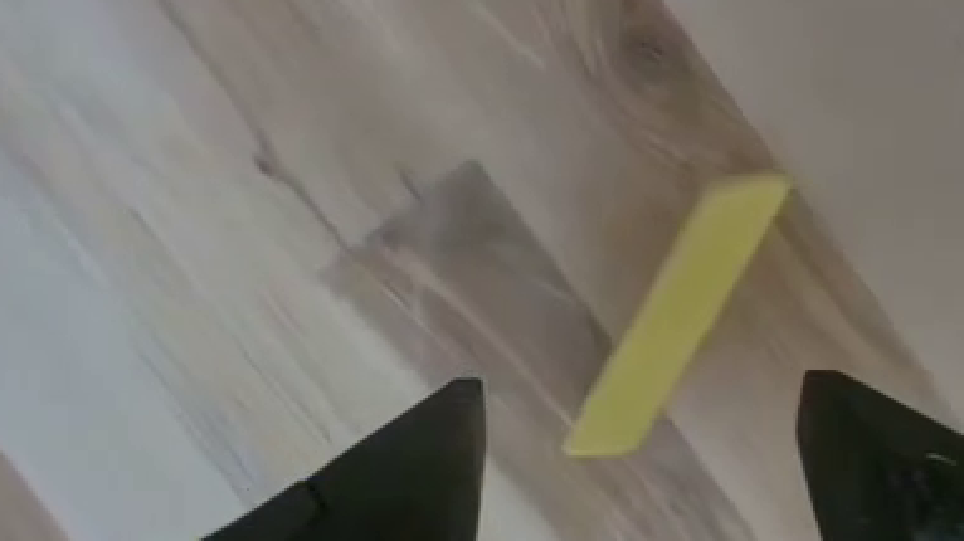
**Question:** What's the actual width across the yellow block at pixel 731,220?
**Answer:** About 1.2 centimetres

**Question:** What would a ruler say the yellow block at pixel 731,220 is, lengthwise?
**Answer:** About 6.1 centimetres

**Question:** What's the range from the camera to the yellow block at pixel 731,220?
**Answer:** About 14.2 centimetres

